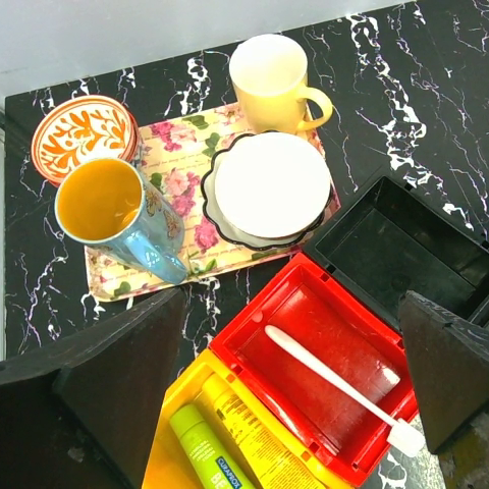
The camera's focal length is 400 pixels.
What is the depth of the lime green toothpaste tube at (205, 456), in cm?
34.3
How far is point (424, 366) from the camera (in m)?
0.12
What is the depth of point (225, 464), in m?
0.36
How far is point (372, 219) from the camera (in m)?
0.46
